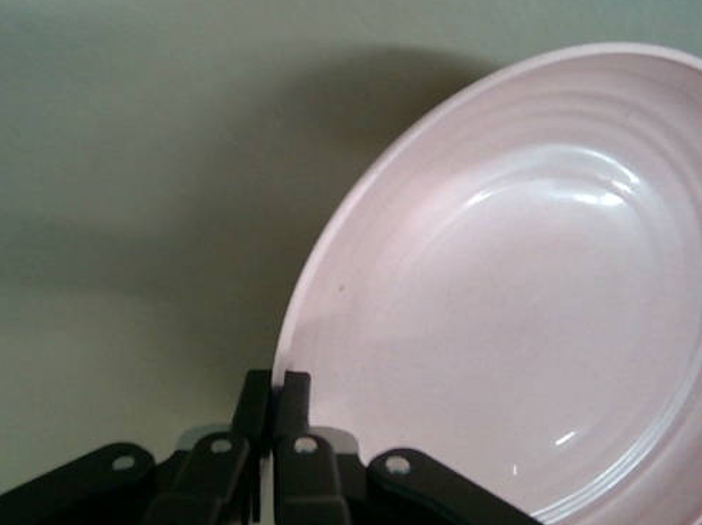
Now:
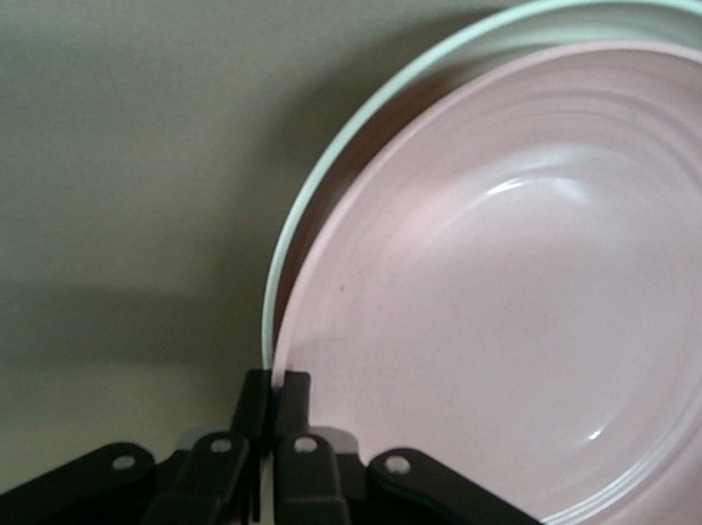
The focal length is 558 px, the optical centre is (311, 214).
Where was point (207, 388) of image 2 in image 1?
hidden
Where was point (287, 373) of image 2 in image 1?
on the gripper
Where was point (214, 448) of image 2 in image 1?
on the gripper
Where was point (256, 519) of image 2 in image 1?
on the gripper
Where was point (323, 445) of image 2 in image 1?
on the gripper
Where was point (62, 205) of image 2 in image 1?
[276, 225]
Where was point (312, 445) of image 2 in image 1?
on the gripper
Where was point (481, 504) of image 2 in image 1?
on the gripper
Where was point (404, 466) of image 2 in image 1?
on the gripper
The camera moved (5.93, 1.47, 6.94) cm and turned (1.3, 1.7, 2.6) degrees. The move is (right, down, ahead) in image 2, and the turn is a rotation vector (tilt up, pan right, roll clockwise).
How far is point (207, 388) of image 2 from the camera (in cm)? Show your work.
Match in image 1: hidden, so can't triangulate
Depth: about 21.0 cm
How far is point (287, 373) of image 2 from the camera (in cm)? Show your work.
Match in image 1: it moves with the camera, so can't triangulate
Depth: about 15.7 cm
